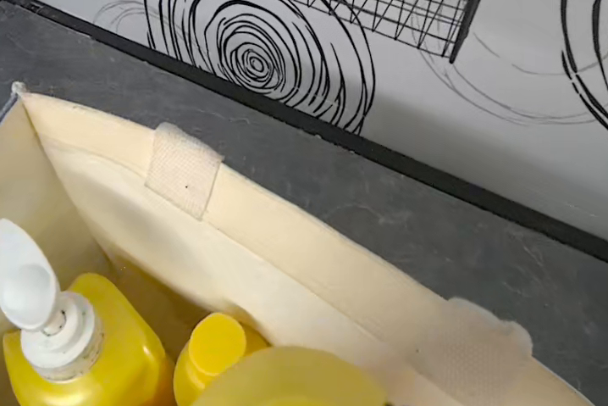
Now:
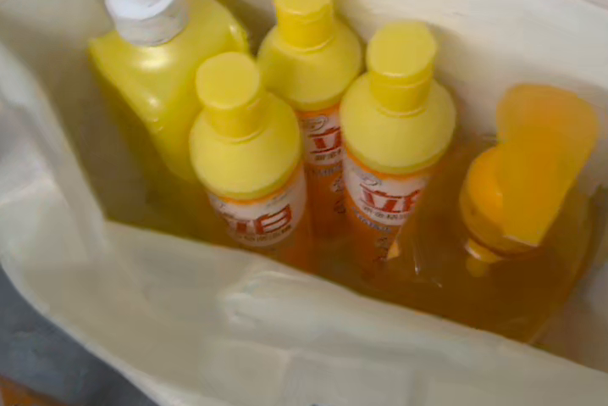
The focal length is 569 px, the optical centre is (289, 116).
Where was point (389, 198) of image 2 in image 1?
out of view
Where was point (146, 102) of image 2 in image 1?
out of view
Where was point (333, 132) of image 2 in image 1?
out of view
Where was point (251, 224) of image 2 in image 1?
out of view
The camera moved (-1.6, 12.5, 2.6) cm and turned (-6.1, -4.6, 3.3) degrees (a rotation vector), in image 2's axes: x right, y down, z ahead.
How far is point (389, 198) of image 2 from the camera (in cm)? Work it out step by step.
Match in image 1: out of view, so can't triangulate
Depth ≈ 28.4 cm
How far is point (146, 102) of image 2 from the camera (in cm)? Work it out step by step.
Match in image 1: out of view, so can't triangulate
Depth ≈ 26.9 cm
